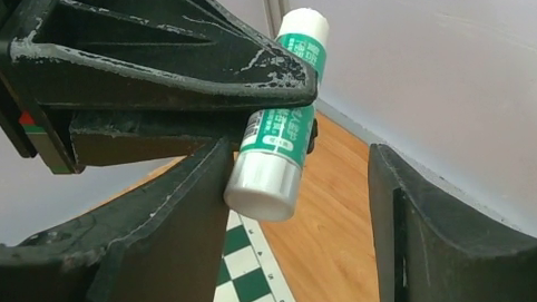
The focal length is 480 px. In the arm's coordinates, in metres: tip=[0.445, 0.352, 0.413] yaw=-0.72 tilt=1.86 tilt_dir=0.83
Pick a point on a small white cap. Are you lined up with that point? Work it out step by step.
Small white cap: at (262, 188)
Spot straight below the gripper: (299, 149)
Offset right in the image: about -0.007 m
Offset up in the image: about -0.024 m
Image right, in the arm's axes = (cos(yaw), sin(yaw)) = (cos(-0.72), sin(-0.72)) = (0.752, -0.659)
Image up, in the arm's axes = (-sin(yaw), cos(yaw)) = (0.659, 0.752)
Move = offset right * image right + offset up * image up = -0.007 * (0.752, -0.659) + (-0.024) * (0.659, 0.752) = (-0.021, -0.013) m
Target = tip + move = (0.445, 0.352) + (-0.021, -0.013) = (0.424, 0.339) m
Distance to move = sqrt((-0.021)^2 + (-0.013)^2) = 0.025 m
Lined up (within 0.02 m)? 0.025 >= 0.02, so no
